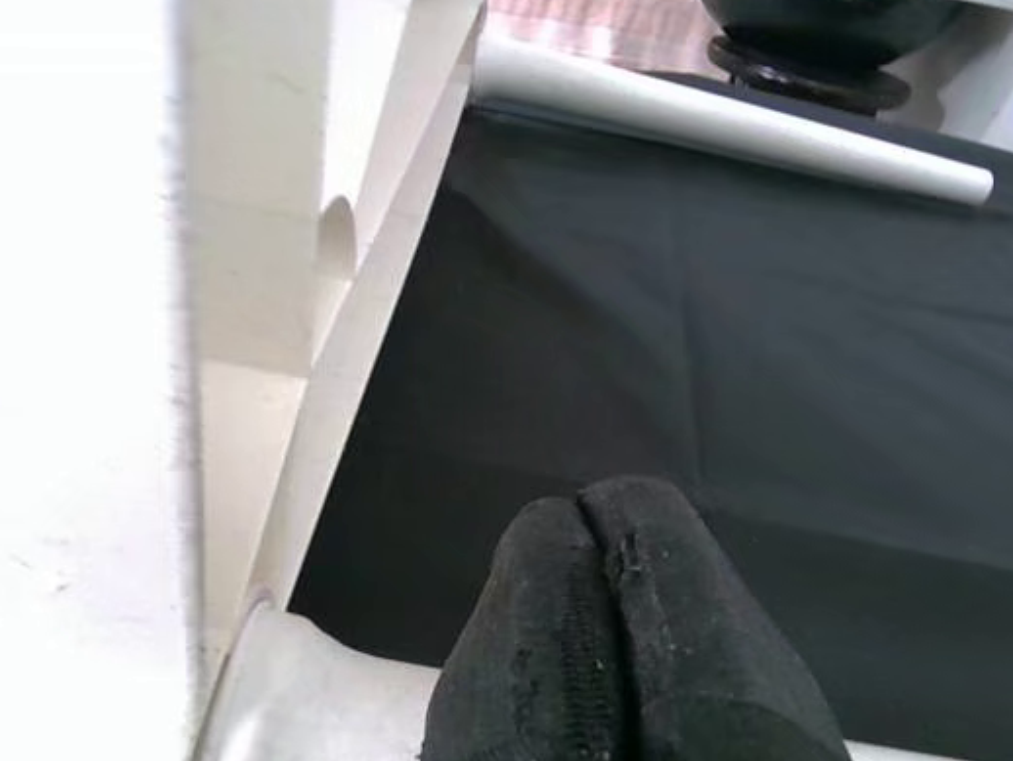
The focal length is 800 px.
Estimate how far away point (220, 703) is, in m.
0.090
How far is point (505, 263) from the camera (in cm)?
36.4
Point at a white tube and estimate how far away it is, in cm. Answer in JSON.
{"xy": [622, 102], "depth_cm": 51.8}
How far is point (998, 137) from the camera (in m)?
0.936
